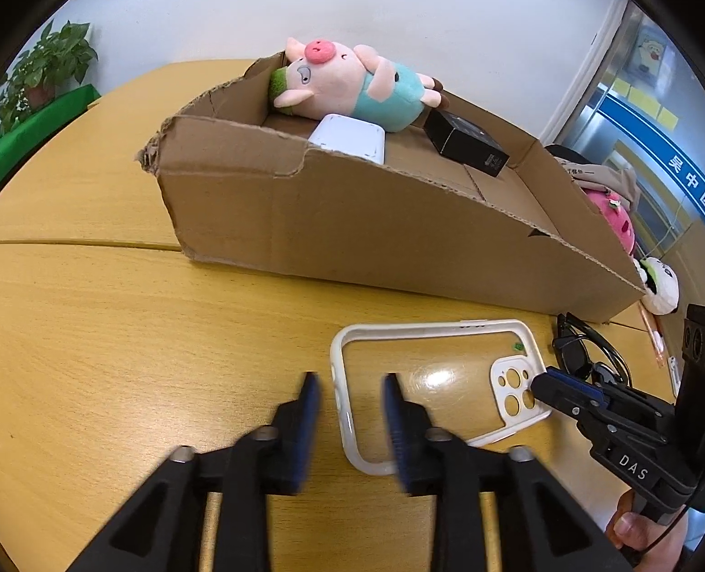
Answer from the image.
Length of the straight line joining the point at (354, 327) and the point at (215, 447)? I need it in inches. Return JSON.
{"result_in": 3.6}
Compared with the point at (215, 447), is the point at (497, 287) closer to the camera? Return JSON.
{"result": false}
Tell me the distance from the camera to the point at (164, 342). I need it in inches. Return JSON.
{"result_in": 4.5}
